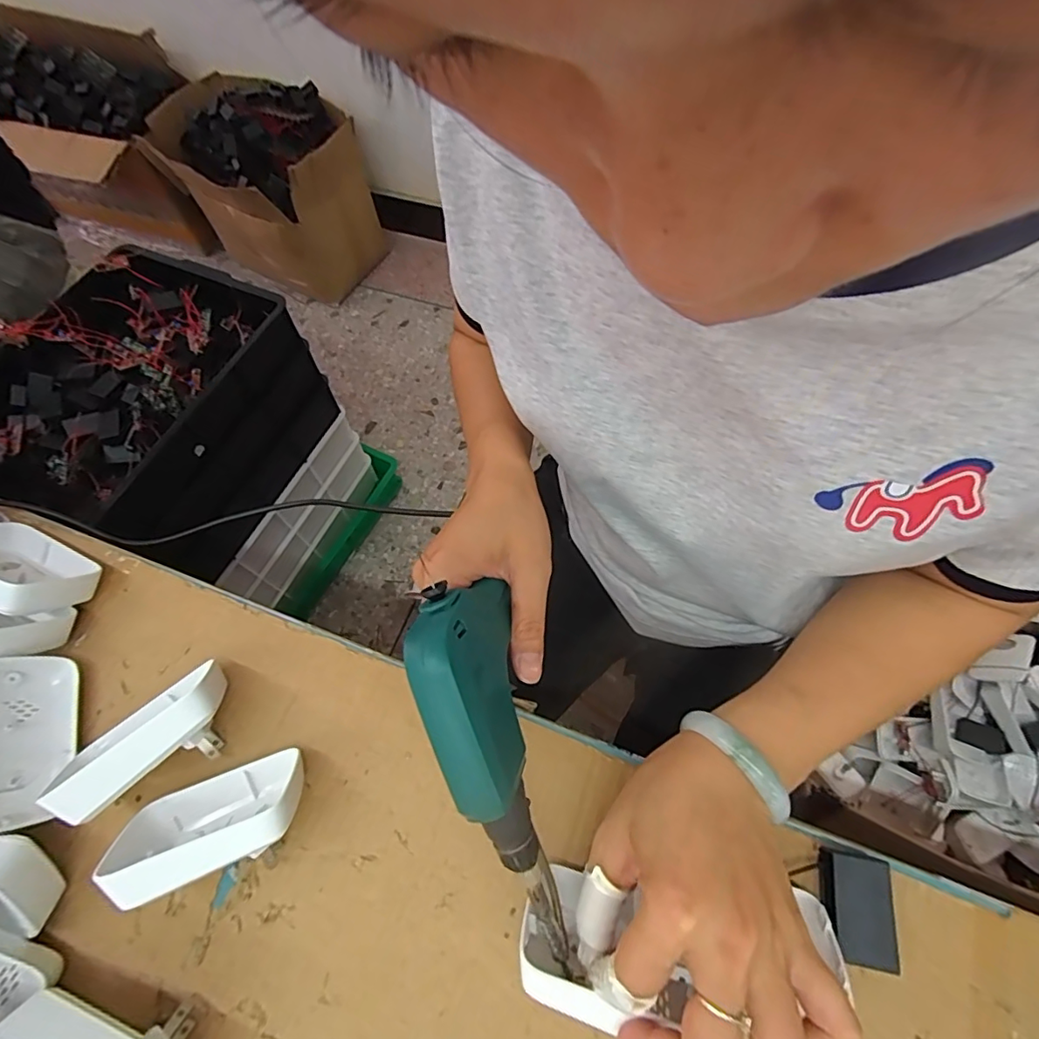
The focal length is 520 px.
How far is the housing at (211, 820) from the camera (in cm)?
28.7
